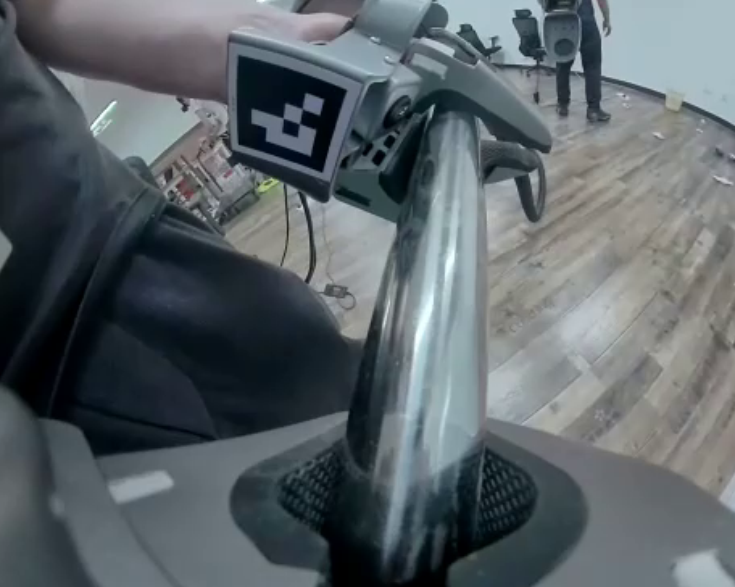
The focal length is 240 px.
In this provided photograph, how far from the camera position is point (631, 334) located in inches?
21.80

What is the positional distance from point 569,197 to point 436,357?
1497 mm

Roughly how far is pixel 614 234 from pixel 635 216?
0.232 m

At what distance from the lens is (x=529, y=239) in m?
0.960

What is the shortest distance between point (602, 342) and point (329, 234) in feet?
5.097

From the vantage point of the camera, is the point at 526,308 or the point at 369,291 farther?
the point at 369,291

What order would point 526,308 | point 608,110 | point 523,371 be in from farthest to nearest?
point 608,110, point 526,308, point 523,371

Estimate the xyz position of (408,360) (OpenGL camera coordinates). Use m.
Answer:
(0.014, -0.023, -0.082)

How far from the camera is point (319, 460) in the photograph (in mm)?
72

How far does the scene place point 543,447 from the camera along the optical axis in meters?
0.059

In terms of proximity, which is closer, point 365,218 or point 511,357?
point 511,357

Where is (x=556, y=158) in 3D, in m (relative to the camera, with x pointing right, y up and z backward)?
(1.226, 0.932, -1.229)

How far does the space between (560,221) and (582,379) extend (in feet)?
2.555

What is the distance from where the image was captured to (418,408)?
0.073 meters

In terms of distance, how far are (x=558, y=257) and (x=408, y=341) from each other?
3.655 ft

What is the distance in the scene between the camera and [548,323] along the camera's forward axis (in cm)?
72.5

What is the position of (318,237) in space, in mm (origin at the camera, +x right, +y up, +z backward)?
(-332, 370, -1643)

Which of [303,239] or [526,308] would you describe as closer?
[526,308]

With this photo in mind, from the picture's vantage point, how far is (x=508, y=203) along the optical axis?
3.742 ft

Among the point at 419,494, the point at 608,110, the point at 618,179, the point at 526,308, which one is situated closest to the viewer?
the point at 419,494

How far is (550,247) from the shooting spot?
889 millimetres

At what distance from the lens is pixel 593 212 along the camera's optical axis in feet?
2.913

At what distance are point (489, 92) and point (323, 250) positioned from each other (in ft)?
4.807
